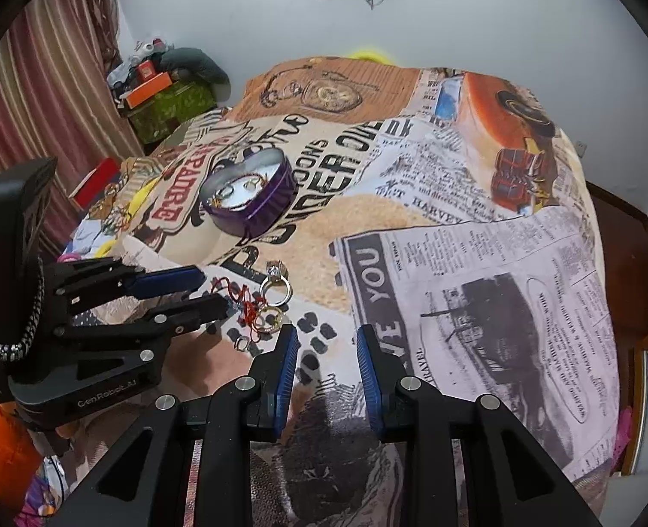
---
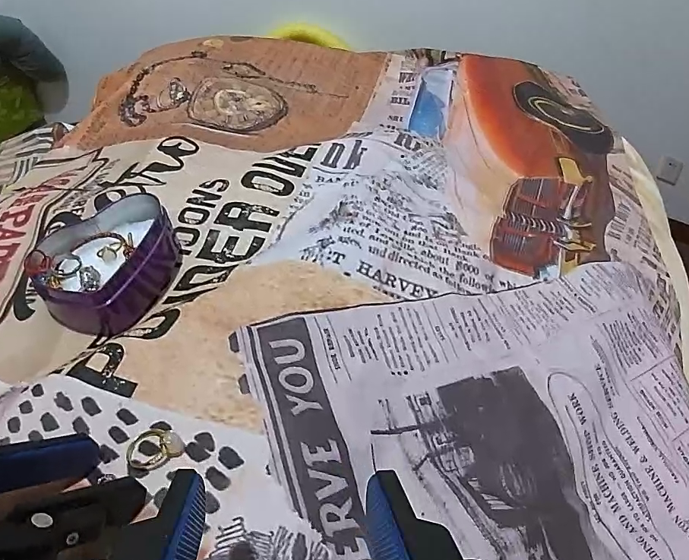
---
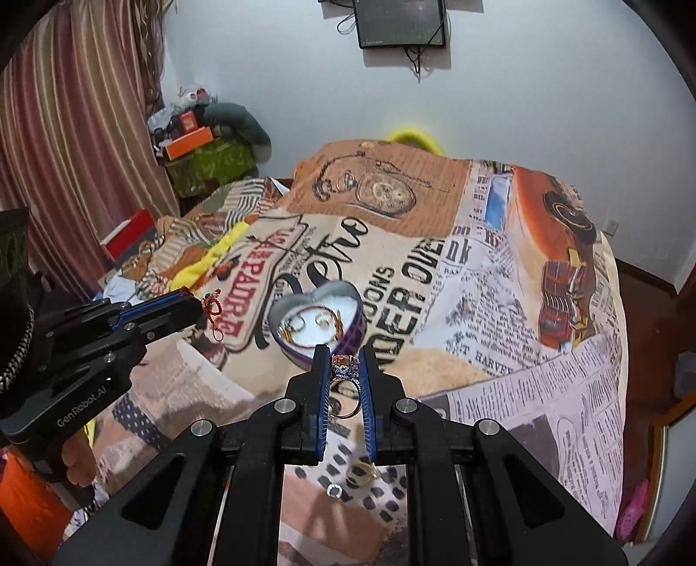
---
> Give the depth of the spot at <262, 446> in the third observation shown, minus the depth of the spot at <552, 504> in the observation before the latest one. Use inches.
-4.8 inches.
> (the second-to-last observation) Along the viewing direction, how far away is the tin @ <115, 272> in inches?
About 9.4 inches.
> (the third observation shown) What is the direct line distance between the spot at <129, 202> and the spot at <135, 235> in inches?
About 27.4 inches.
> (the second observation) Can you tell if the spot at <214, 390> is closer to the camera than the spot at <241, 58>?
Yes.
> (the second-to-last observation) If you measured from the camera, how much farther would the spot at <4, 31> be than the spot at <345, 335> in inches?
About 34.7 inches.
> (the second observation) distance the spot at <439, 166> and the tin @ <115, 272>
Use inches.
About 12.4 inches.
